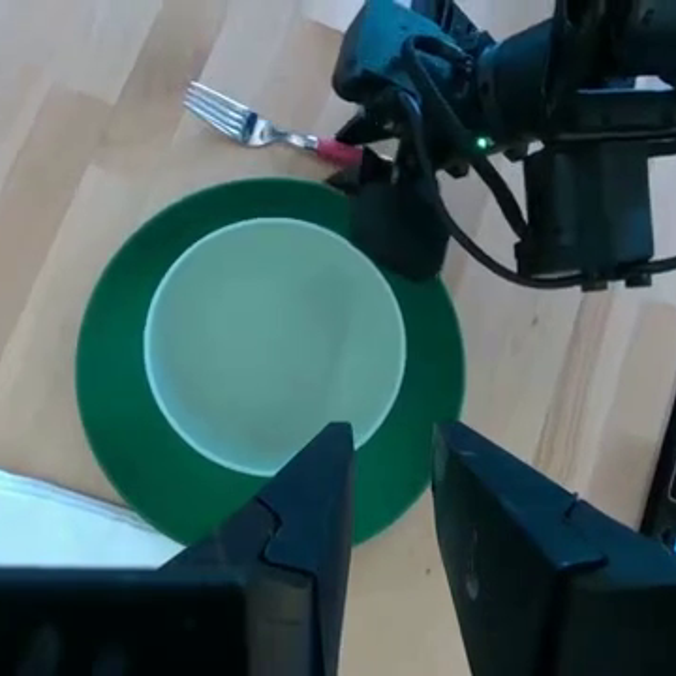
(1) The pale bowl at [276, 342], relative to the gripper: left side or right side? Format: JSON
Solution: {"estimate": "left"}
(2) Forward gap along the gripper's axis between gripper tips and the pale bowl at [276, 342]? Report lengths in cm. Format: JSON
Solution: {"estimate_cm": 29.9}
